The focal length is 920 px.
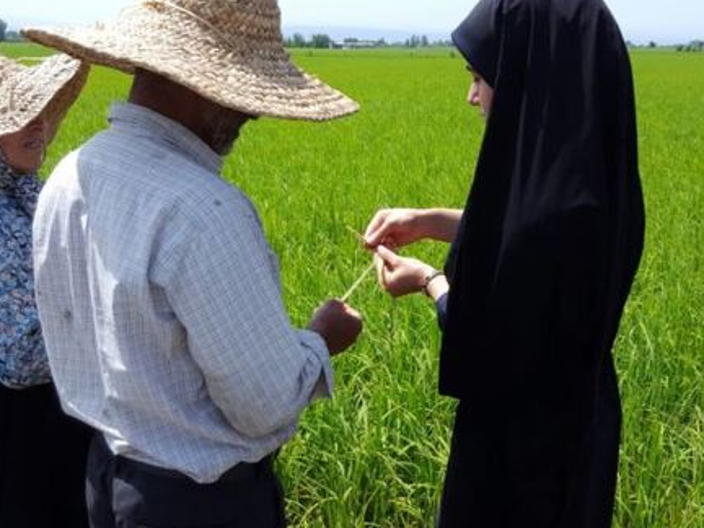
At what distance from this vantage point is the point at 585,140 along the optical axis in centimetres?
145

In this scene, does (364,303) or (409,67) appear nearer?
(364,303)

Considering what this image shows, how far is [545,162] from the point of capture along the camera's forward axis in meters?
1.46

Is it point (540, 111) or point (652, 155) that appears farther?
point (652, 155)

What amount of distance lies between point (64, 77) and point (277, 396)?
1026 millimetres

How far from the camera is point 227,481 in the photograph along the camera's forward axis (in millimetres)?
1470

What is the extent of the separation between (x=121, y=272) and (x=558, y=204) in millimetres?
682

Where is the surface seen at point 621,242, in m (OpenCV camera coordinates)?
(0.46, -0.04, 1.55)

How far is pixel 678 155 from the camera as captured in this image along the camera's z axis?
9338 mm

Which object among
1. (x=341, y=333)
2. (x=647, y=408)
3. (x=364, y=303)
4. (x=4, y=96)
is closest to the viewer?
(x=341, y=333)

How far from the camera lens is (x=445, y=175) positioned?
7.14 m

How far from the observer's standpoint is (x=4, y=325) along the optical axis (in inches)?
68.2

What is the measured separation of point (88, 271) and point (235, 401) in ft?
0.98

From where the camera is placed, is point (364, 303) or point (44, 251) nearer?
point (44, 251)

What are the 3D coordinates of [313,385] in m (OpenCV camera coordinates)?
(-0.06, 0.19, 1.41)

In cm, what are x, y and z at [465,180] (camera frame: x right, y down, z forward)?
(86, -64, 697)

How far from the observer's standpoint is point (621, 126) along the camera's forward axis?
1491mm

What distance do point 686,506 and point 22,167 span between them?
179cm

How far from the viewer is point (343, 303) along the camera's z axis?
1624 millimetres

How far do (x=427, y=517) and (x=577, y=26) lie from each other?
1.40 metres

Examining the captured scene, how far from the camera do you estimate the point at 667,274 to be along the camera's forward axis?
4.16 metres

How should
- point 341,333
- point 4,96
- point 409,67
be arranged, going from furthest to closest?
point 409,67 → point 4,96 → point 341,333

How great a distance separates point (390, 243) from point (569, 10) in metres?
0.76
